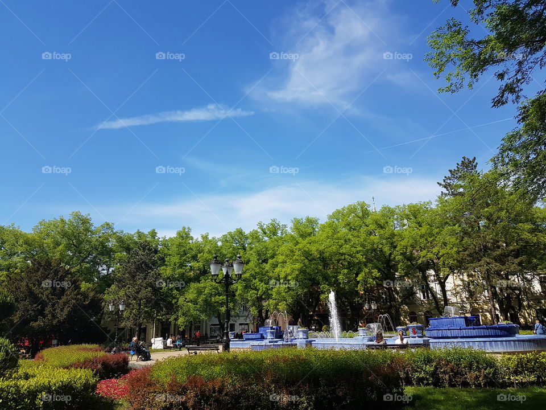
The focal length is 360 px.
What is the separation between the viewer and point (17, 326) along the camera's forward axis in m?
25.6

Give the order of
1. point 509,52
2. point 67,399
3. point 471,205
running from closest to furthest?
point 67,399
point 509,52
point 471,205

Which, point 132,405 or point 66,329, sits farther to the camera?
point 66,329

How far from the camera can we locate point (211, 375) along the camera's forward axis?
7789mm

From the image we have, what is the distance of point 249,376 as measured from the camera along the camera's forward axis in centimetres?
767

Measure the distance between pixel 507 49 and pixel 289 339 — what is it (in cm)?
1723

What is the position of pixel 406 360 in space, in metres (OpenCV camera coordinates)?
(4.00, 4.65, 10.67)

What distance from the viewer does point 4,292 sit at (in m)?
14.8

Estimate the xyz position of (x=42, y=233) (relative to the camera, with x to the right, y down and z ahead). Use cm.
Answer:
(-2702, 330, 4184)

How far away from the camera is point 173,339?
121 feet

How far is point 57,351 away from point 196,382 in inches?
467

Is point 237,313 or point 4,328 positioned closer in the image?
point 4,328

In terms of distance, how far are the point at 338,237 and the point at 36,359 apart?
2530cm

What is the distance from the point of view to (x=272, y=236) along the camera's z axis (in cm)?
4081

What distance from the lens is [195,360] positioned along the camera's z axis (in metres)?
9.16

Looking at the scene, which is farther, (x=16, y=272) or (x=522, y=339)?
(x=16, y=272)

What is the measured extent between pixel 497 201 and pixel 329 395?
85.2ft

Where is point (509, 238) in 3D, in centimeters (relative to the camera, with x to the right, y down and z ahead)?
(1945, 278, 2939)

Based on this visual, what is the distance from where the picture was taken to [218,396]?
6.93 meters

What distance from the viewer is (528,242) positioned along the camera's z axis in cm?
2975

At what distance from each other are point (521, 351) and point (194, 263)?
108 ft

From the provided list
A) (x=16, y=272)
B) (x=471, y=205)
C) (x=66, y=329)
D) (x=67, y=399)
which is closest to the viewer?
(x=67, y=399)

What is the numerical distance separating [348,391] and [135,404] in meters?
4.39
